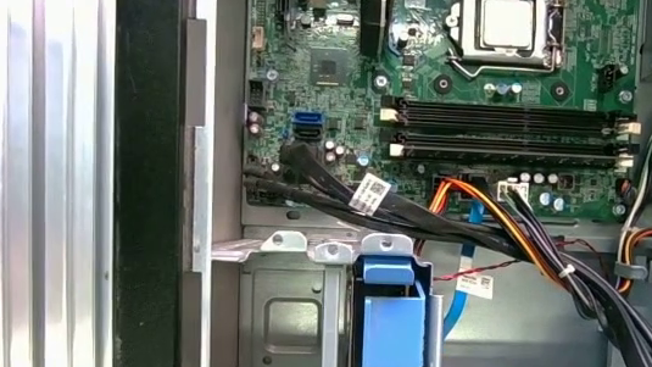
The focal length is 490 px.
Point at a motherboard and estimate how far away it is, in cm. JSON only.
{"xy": [424, 65], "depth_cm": 29.8}
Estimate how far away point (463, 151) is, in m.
0.286
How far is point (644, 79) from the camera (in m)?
0.316
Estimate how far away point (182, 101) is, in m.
0.141
